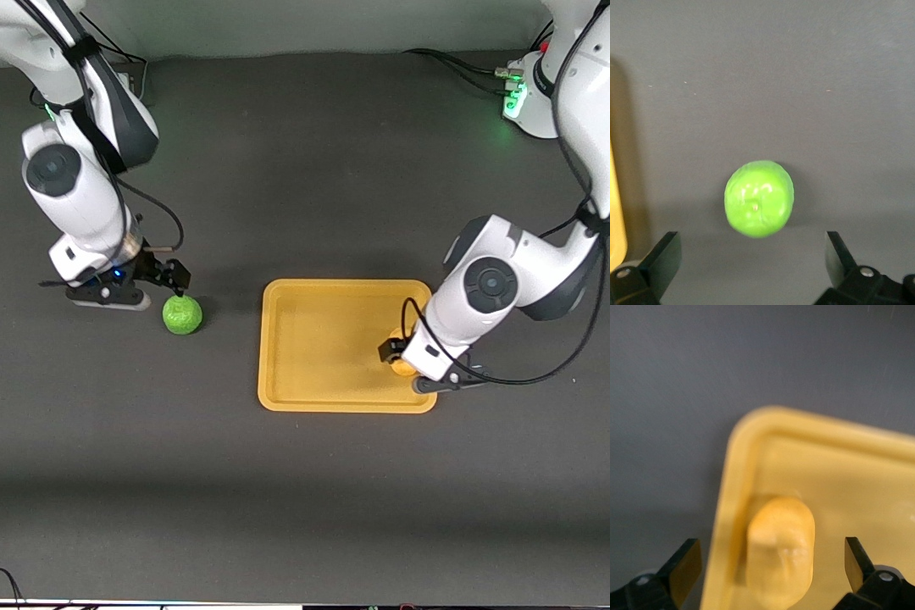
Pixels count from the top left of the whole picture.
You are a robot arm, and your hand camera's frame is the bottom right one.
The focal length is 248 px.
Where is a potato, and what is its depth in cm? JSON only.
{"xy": [781, 550], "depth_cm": 18.2}
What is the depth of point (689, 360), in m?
0.204
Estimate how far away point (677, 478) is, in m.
0.218
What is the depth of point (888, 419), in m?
0.232
